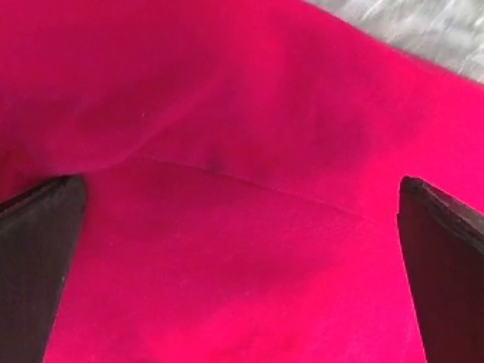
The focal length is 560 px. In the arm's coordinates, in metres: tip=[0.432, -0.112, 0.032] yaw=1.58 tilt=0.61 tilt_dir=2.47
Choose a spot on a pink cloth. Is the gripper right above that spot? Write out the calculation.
Pink cloth: at (24, 44)
Going straight down, the gripper lands at: (215, 158)
Gap right in the picture ≈ -0.047 m
Gap up in the picture ≈ 0.040 m
Picture right, in the arm's axes = (cos(yaw), sin(yaw)) = (cos(1.58), sin(1.58)) = (-0.009, 1.000)
Picture up, in the arm's axes = (-sin(yaw), cos(yaw)) = (-1.000, -0.009)
Move = gap right × picture right + gap up × picture up = -0.047 × (-0.009, 1.000) + 0.040 × (-1.000, -0.009) = (-0.040, -0.047) m
Target = tip + move = (0.432, -0.112) + (-0.040, -0.047) = (0.392, -0.159) m
Distance to move = √((-0.040)² + (-0.047)²) = 0.062 m
Lined up (within 0.02 m)? 0.062 ≥ 0.02, so no
